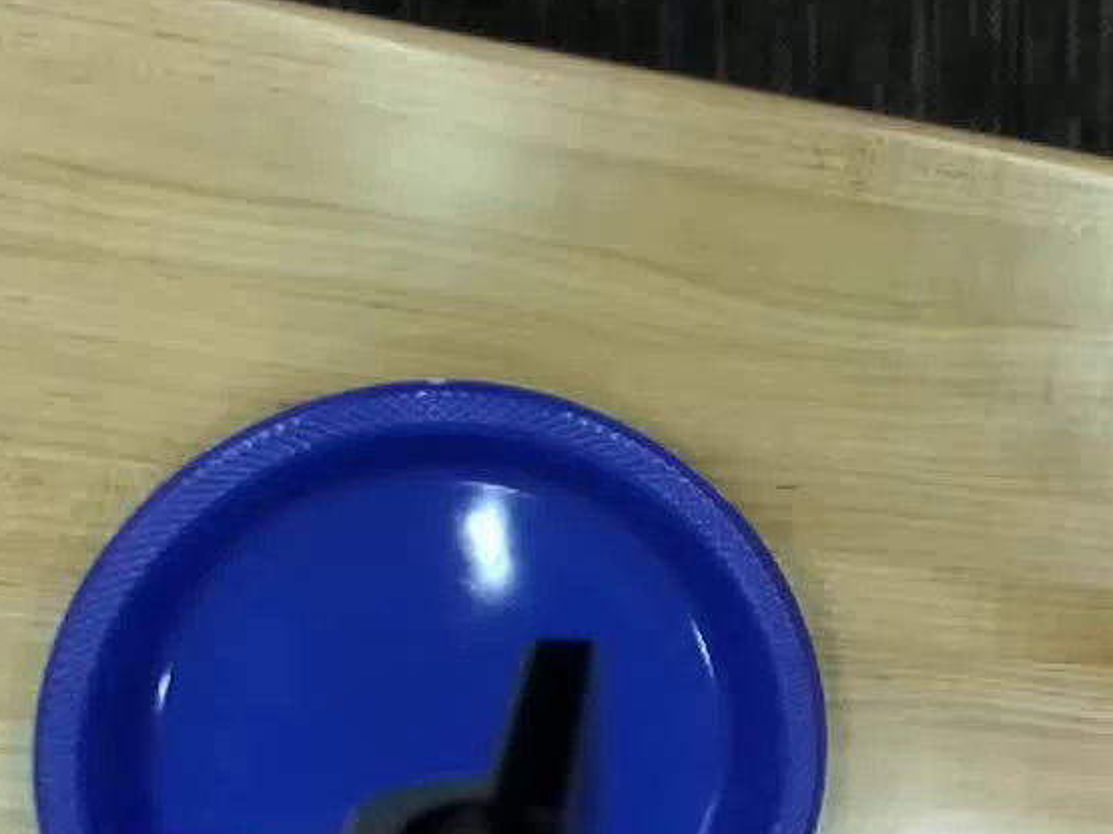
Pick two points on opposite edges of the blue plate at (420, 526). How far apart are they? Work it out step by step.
Physical size ≈ 21.0 cm
Opposite edges: (56, 638), (816, 662)
Size in pixels = √((816 − 56)² + (662 − 638)²) = 760 px
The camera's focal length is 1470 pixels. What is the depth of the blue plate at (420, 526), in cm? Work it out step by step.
Distance = focal length × physical size ÷ size in pixels = 1470 × 21.0 ÷ 760 = 40.6 cm
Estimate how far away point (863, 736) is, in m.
0.465
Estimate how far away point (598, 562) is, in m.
0.440
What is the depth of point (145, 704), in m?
0.424
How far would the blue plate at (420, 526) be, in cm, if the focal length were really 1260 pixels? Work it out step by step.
Distance = focal length × physical size ÷ size in pixels = 1260 × 21.0 ÷ 760 = 34.8 cm
